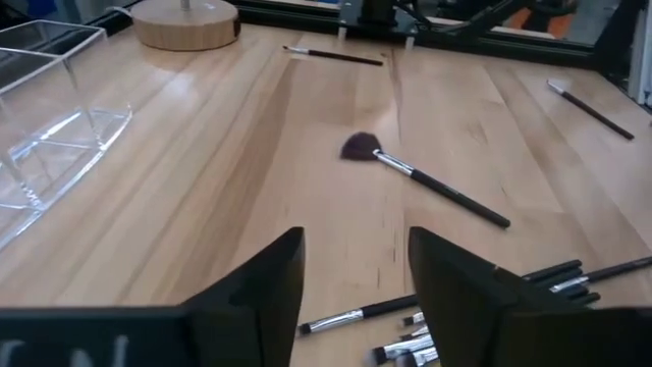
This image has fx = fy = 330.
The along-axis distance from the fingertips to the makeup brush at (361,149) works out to 7.9 inches.
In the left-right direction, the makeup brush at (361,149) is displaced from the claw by 0.7 inches to the right.
